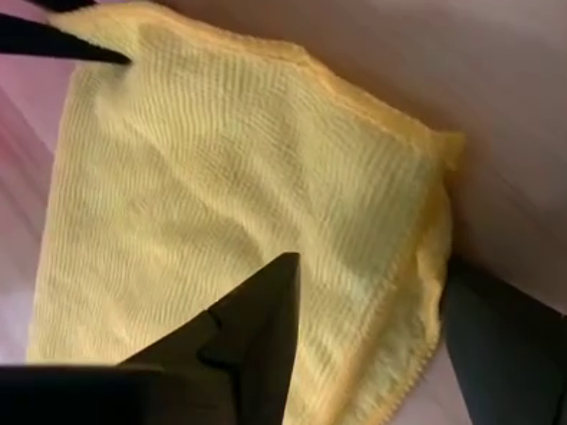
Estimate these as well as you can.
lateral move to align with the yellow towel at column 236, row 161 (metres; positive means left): 0.04
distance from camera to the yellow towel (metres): 0.13
